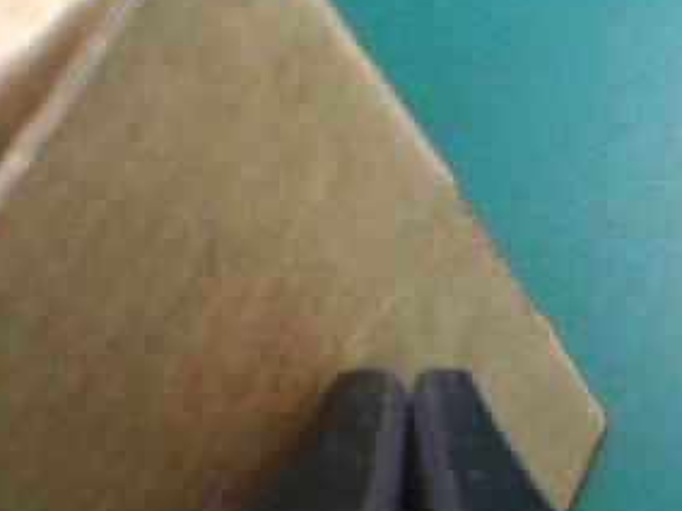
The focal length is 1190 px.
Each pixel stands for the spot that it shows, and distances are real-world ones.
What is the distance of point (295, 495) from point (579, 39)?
176 millimetres

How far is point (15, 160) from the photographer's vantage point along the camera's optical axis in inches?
3.00

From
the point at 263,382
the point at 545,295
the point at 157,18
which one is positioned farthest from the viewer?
the point at 545,295

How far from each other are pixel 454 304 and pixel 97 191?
0.07 metres

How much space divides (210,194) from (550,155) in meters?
0.16

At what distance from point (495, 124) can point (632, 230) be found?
0.04 metres

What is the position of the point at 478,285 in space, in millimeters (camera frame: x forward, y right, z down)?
(147, 17, 4)

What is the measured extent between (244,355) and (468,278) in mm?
44

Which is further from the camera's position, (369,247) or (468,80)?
(468,80)

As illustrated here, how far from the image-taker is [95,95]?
7.9cm

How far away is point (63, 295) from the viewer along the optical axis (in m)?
0.08

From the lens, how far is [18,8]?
0.07 meters

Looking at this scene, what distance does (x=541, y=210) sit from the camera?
24.6 centimetres

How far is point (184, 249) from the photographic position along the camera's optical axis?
0.09 meters

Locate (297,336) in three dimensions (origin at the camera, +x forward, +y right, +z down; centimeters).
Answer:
(11.3, -0.4, 0.7)

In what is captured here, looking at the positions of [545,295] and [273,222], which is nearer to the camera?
[273,222]

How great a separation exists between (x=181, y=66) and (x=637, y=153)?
0.564 feet

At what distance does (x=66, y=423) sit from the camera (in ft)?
0.30

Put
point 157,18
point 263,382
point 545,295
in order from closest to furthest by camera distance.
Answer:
point 157,18
point 263,382
point 545,295

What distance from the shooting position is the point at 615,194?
0.789 ft

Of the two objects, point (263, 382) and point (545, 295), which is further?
point (545, 295)

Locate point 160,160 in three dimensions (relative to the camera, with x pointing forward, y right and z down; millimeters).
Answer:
(86, -13, -7)

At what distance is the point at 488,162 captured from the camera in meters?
0.25
